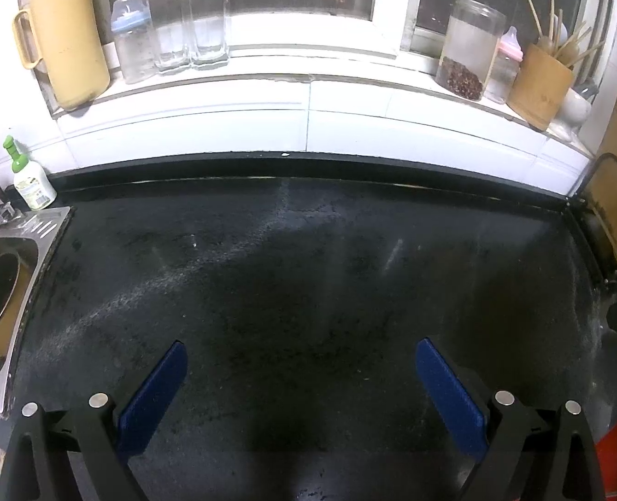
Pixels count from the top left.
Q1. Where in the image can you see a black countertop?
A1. 297,261

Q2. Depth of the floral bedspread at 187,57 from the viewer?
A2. not in frame

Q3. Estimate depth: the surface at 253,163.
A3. about 42.8cm

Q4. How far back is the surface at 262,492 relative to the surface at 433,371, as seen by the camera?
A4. about 10.3cm

